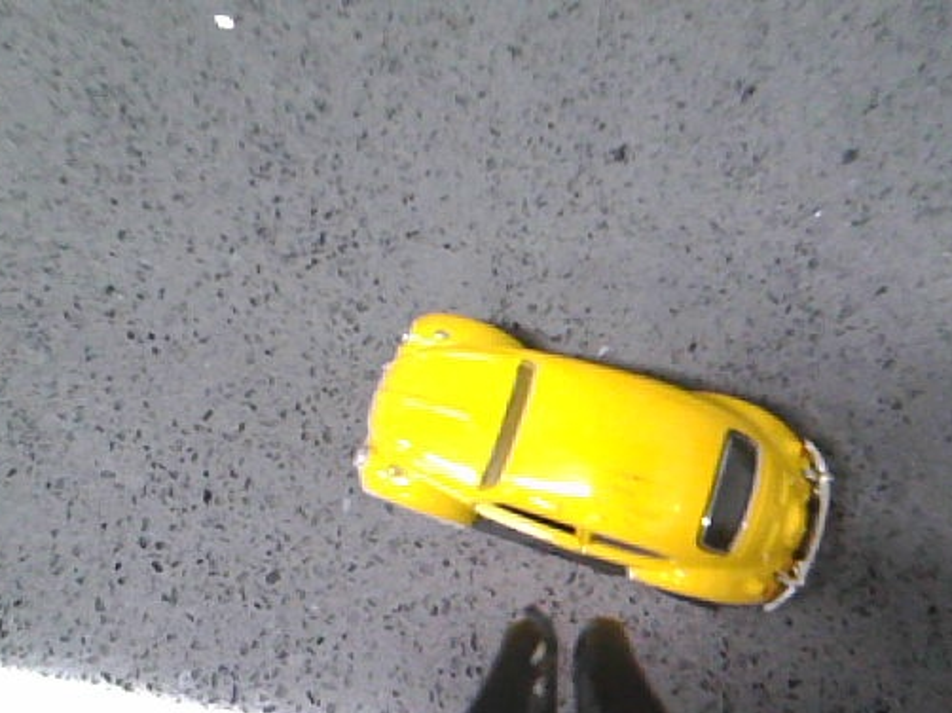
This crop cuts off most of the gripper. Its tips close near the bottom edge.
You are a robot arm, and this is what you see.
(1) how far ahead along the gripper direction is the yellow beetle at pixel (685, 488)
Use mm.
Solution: 77 mm
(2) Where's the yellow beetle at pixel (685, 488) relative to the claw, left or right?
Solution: right
